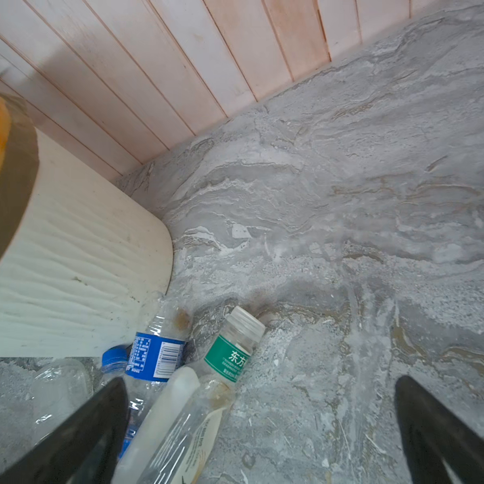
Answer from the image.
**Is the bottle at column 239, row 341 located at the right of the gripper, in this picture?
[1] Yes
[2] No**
2

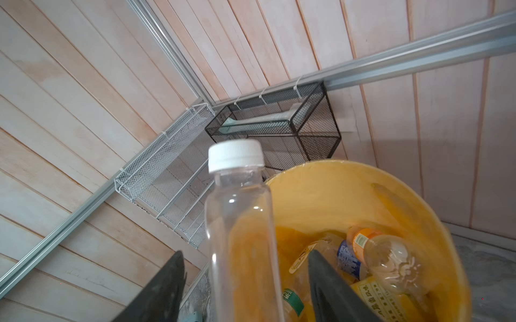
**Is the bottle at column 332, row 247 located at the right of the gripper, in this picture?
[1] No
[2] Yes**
2

